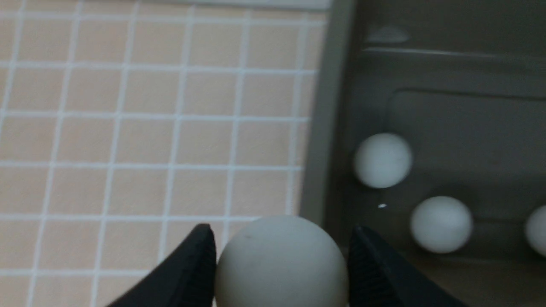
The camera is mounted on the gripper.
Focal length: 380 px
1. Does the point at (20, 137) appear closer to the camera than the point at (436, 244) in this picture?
No
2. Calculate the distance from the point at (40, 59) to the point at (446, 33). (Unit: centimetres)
32.3
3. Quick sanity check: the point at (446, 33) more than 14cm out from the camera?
Yes
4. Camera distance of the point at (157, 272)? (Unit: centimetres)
8.8
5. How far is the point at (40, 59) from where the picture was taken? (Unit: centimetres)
31.9
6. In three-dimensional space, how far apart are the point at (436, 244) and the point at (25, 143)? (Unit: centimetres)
31.6
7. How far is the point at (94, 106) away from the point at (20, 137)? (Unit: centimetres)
6.2
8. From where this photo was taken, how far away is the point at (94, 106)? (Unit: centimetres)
31.2
